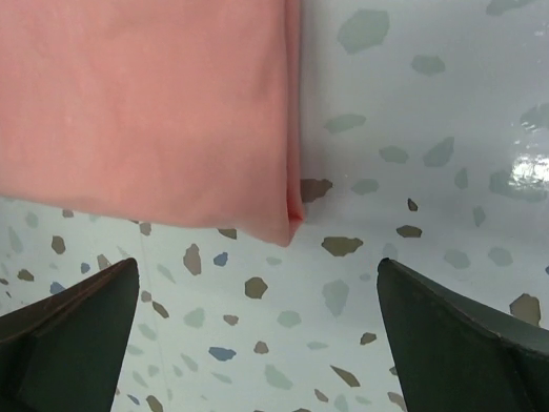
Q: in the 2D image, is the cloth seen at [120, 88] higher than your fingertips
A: Yes
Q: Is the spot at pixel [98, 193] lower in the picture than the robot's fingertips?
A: No
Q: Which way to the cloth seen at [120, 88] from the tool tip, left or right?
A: Left
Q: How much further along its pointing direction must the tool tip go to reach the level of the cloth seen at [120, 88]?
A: Approximately 0.081 metres
